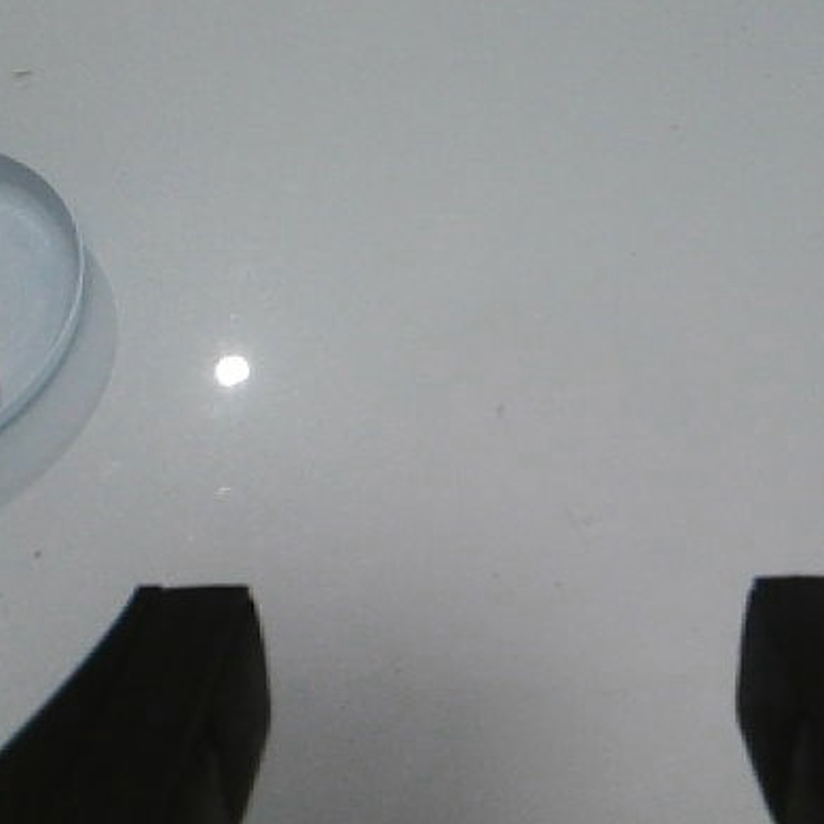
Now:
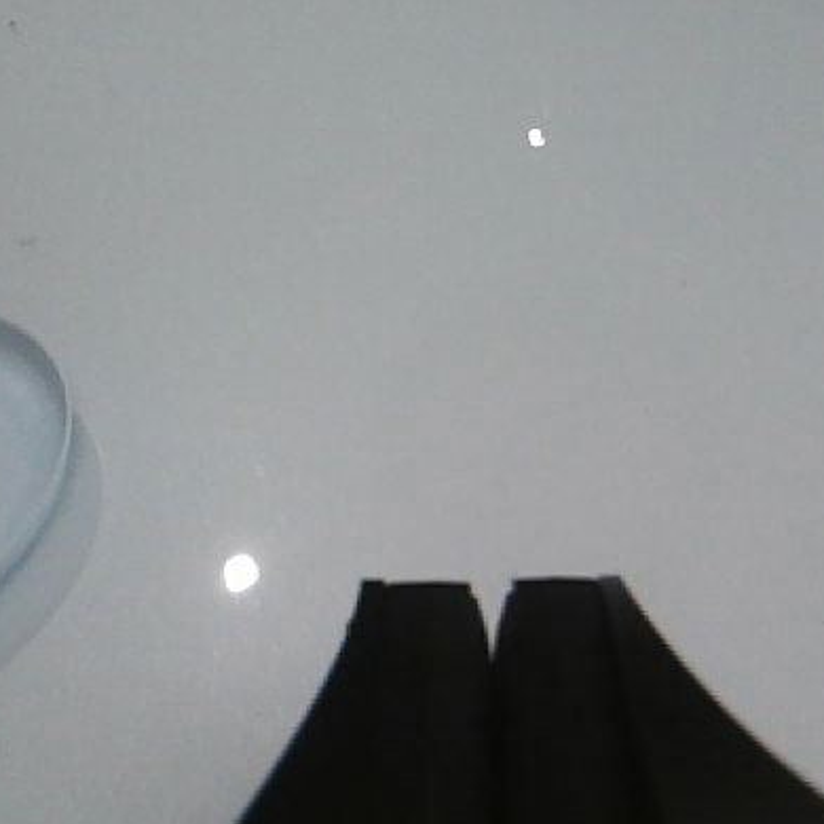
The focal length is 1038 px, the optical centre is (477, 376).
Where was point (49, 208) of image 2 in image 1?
[41, 34]
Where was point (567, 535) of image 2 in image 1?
[559, 353]
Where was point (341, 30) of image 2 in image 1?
out of view
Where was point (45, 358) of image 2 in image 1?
[51, 189]
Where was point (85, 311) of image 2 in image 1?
[86, 141]
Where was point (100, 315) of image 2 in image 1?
[101, 145]
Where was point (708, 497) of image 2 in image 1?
[695, 314]
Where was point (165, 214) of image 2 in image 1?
[158, 38]
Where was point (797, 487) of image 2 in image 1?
[781, 302]
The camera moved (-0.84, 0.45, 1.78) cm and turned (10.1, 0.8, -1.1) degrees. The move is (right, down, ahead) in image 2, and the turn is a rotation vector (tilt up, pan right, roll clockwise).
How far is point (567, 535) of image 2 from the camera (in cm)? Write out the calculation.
Same point in image 1: (559, 353)
Lens distortion: small
With the camera's turn undone = (559, 353) rotated by (-10.1, -0.8, 1.1) degrees = (544, 539)
Parallax in x = 544 - 567 = -23 px
Pixels from centre = 544 - 477 = 67 px
Depth = (focal length · move right - pixels from centre · move ahead) / parallax = (1038 · (-0.84) - 67 · 1.78) / (-23) = (-871.92 - 119.26) / (-23) = -991.18 / (-23) = 43.1 cm
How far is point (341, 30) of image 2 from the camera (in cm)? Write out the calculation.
Same point in image 1: out of view, so can't triangulate
Depth ≈ 68.9 cm
